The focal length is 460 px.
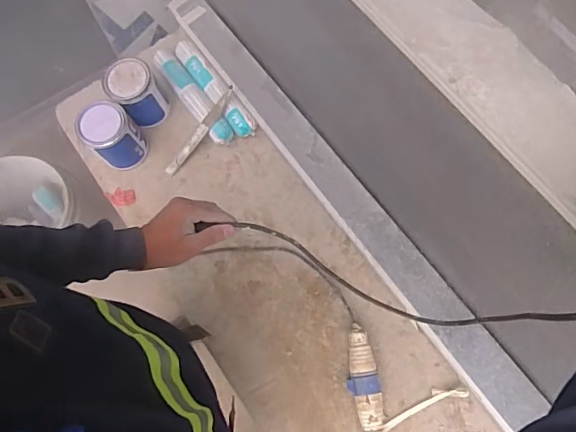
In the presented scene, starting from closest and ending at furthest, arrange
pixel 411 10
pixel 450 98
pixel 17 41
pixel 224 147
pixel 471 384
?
pixel 450 98, pixel 411 10, pixel 471 384, pixel 224 147, pixel 17 41

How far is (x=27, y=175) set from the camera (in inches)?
53.89

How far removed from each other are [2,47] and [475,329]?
1.381m

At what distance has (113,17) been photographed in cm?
122.9

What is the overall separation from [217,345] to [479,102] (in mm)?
653

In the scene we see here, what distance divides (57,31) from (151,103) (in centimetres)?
45.0

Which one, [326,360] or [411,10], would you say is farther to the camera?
[326,360]

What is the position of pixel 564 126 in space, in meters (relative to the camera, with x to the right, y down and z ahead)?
(0.347, -0.112, 0.563)

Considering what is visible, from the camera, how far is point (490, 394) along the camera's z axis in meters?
0.806

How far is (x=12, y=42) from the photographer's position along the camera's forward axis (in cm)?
129.8

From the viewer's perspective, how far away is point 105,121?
95.2 centimetres

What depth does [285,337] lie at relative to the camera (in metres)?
0.911

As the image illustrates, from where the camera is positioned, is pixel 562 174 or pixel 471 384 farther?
pixel 471 384

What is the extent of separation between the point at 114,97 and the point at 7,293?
0.749m

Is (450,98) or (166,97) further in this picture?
(166,97)

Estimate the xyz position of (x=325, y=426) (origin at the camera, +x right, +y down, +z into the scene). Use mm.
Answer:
(70, 388, 850)

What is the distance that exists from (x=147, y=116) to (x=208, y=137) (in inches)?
5.92

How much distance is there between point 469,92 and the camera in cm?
57.7

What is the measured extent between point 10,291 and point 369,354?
0.662 meters

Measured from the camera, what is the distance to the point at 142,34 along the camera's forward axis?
1308mm

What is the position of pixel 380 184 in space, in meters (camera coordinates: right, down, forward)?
(0.182, -0.062, 0.898)

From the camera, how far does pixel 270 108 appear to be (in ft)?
3.348

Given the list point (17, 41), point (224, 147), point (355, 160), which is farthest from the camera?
point (17, 41)
